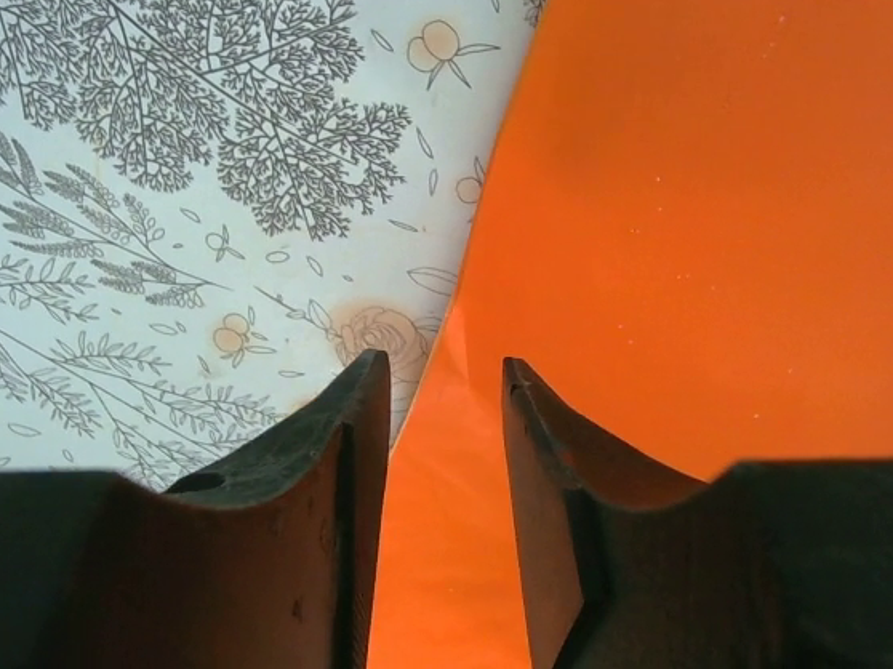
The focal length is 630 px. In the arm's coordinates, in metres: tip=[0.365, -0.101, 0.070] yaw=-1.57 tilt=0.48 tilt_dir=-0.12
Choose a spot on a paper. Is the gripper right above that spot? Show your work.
Paper: at (701, 160)
Going straight down, the gripper lands at: (435, 274)
Gap right in the picture ≈ 0.083 m
Gap up in the picture ≈ 0.036 m
Picture right, in the arm's axes = (cos(yaw), sin(yaw)) = (cos(-1.57), sin(-1.57)) = (0.001, -1.000)
Picture up, in the arm's axes = (-sin(yaw), cos(yaw)) = (1.000, 0.001)
Move = gap right * picture right + gap up * picture up = 0.083 * (0.001, -1.000) + 0.036 * (1.000, 0.001) = (0.036, -0.083) m
Target = tip + move = (0.365, -0.101) + (0.036, -0.083) = (0.401, -0.184) m
Length of the move = sqrt(0.036^2 + (-0.083)^2) = 0.090 m
Lined up (within 0.02 m)? 0.090 >= 0.02, so no
